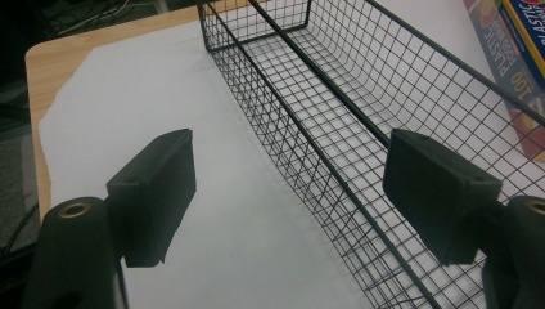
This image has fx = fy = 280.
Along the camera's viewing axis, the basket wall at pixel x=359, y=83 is 0.322 metres out.
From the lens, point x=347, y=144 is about 0.271 metres away.
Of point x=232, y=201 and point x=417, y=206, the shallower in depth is point x=417, y=206.
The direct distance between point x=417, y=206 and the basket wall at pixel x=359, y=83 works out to 0.258 metres.
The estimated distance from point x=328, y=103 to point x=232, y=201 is 0.149 metres.
